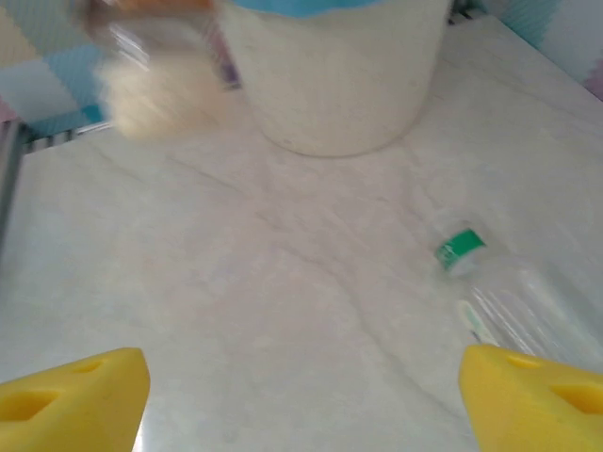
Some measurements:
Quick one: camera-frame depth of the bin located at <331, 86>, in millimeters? 329mm.
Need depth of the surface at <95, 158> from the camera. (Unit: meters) 0.48m.
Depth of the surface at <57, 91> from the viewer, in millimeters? 544mm.
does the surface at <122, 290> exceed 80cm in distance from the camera Nope.
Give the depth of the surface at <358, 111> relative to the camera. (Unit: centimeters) 36cm.
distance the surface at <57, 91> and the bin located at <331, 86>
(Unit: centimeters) 45cm.
